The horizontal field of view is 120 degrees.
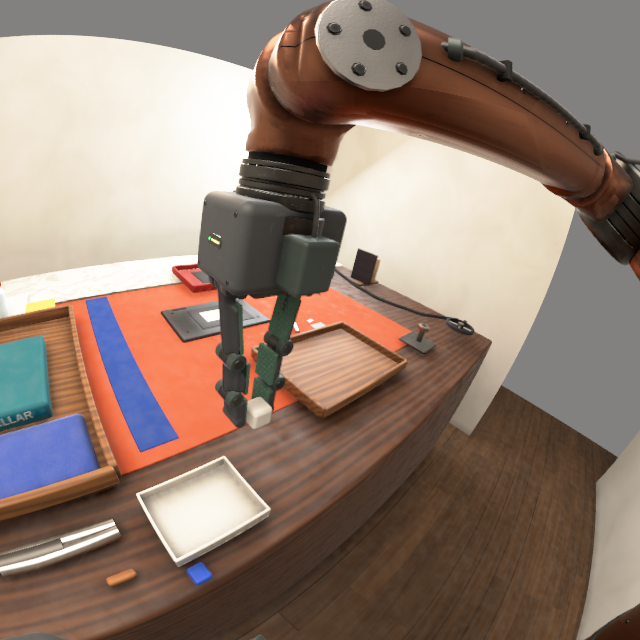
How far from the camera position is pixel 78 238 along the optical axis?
113.6 cm

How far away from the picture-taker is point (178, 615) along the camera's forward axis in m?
0.25

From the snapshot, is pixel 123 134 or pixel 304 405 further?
pixel 123 134

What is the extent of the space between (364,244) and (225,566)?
1.95m

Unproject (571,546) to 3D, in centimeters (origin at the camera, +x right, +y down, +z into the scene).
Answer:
(135.1, 121.7, 90.1)

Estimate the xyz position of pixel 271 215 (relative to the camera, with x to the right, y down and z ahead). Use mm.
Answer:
(-28, -61, 169)

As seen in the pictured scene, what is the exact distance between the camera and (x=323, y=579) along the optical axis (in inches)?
32.21

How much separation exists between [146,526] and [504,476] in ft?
5.96

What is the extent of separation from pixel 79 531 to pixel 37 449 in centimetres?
16.6

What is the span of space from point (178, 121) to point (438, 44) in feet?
5.42

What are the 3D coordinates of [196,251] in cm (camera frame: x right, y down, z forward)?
(-74.1, -41.1, 169.6)

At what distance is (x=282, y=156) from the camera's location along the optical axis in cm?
16.6

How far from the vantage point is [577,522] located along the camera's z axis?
104.0cm

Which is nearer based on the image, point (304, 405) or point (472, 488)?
point (304, 405)

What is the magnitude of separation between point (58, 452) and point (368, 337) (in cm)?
83.3

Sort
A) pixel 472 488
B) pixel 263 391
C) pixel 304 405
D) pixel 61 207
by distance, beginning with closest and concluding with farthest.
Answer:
pixel 263 391 < pixel 304 405 < pixel 61 207 < pixel 472 488

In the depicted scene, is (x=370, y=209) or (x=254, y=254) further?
(x=370, y=209)

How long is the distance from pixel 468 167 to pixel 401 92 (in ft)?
5.61

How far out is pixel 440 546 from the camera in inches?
38.83

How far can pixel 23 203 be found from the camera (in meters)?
0.84

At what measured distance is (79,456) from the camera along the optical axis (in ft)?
1.11

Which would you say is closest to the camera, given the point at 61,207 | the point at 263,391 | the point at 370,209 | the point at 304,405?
the point at 263,391

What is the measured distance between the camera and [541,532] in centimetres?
101.8
